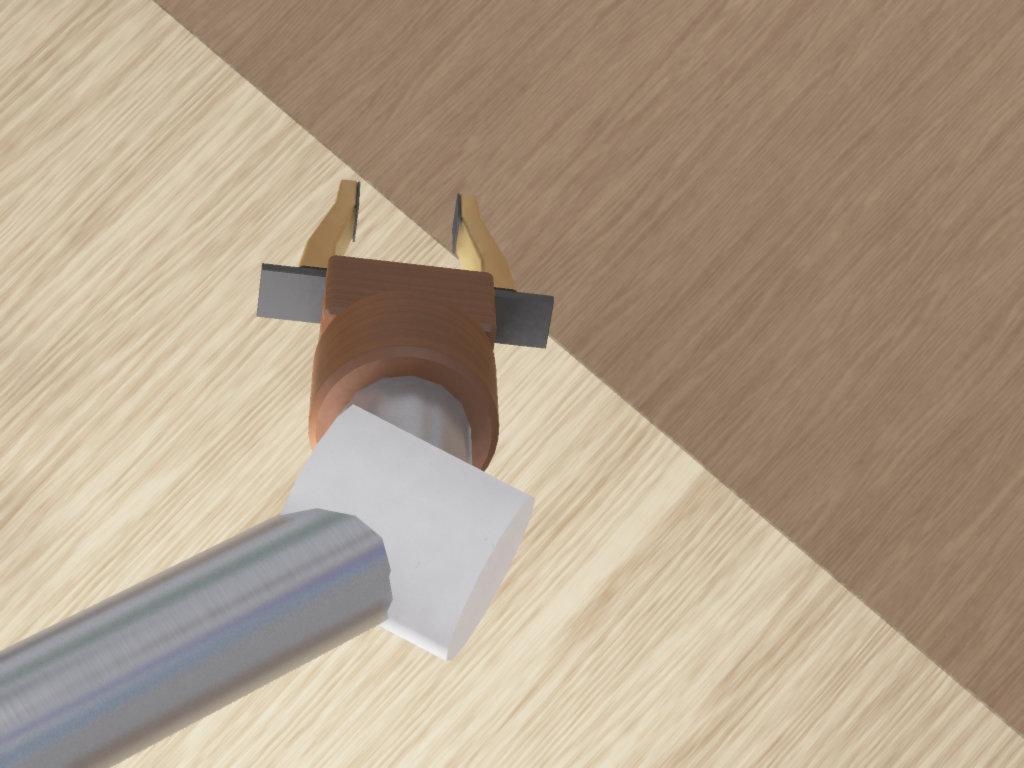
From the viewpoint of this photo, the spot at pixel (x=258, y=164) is 56.0 inches away.
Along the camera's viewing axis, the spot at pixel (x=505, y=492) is 33.8 inches out.
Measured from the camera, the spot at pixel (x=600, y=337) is 84.7 inches away.
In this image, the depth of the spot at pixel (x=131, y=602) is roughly 31.8 inches.
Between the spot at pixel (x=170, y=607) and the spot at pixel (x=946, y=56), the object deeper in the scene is the spot at pixel (x=946, y=56).
